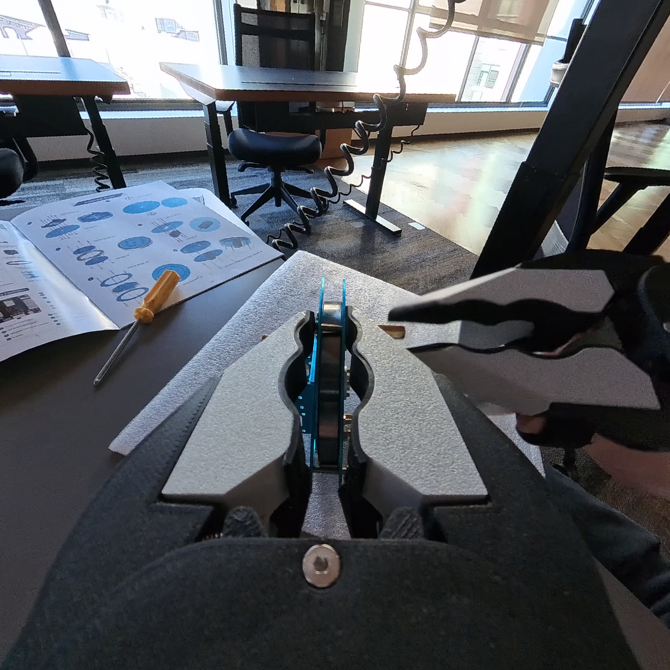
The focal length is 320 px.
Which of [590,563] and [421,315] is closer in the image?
[590,563]

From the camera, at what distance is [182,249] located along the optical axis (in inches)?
15.70

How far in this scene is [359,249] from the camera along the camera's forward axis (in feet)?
6.400

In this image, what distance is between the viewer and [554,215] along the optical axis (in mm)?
510

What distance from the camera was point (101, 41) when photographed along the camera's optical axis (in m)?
2.385

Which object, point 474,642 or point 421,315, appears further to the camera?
point 421,315

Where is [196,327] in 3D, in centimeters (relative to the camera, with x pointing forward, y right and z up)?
(30.5, -13.4, 0.6)

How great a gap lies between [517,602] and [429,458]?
0.091ft

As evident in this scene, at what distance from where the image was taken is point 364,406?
0.279ft

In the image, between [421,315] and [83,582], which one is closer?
[83,582]

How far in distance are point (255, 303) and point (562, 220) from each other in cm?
79.2

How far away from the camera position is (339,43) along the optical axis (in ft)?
9.061

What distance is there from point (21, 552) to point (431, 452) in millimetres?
227

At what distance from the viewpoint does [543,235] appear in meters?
0.528

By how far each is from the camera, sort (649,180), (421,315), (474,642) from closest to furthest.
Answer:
(474,642)
(421,315)
(649,180)

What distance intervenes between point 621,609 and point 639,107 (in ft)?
25.057

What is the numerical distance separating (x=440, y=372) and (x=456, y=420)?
0.060 metres

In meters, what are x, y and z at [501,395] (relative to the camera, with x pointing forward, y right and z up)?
(0.131, 0.068, -0.025)

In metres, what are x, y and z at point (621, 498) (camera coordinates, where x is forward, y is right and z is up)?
(0.959, 0.862, -0.495)

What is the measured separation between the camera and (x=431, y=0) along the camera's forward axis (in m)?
3.539

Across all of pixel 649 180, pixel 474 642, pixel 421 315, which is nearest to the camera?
pixel 474 642

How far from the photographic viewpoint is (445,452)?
0.072m

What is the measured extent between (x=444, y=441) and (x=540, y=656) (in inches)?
1.48
